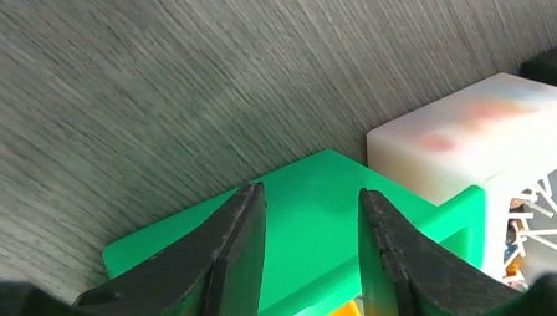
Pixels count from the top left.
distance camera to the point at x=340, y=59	22.0 cm
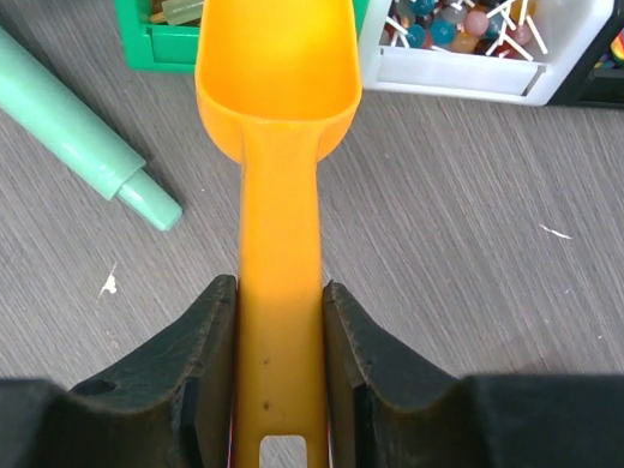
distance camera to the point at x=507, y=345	36.1 cm
